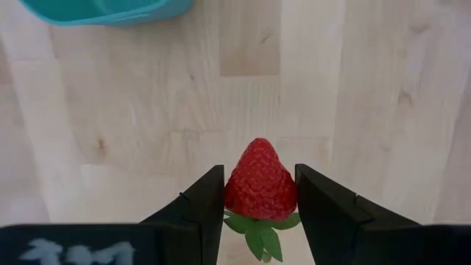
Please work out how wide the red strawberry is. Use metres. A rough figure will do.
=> 0.03 m
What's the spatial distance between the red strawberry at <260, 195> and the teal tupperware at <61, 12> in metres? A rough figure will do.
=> 0.17 m
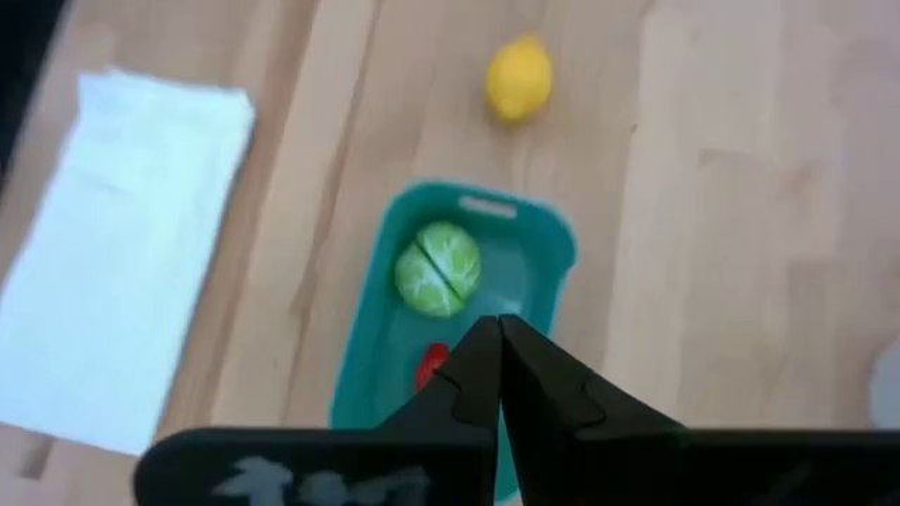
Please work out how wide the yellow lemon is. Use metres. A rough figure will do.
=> 0.04 m
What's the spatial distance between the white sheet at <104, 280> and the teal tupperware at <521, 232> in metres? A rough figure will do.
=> 0.27 m
